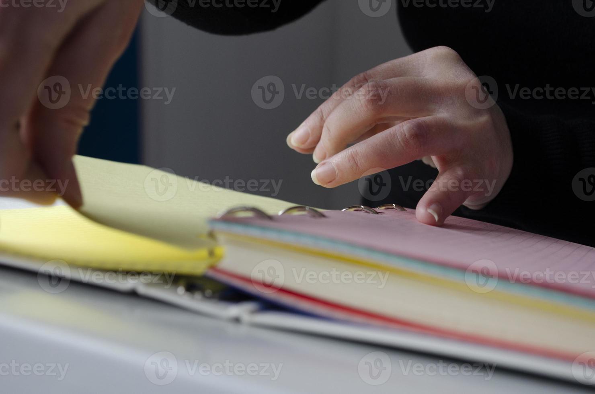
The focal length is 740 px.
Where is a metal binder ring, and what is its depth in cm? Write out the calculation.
Pixel: (244, 210)
Edge pixels: (219, 214), (272, 218)
Apparent size = sqrt((272 - 219)^2 + (218 - 214)^2) = 53 px
True size ≈ 2.6 cm
Distance = focal length * true size / apparent size = 740 * 2.6 / 53 = 36.3 cm
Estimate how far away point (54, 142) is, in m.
0.413
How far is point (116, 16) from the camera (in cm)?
46.3
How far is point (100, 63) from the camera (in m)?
0.453
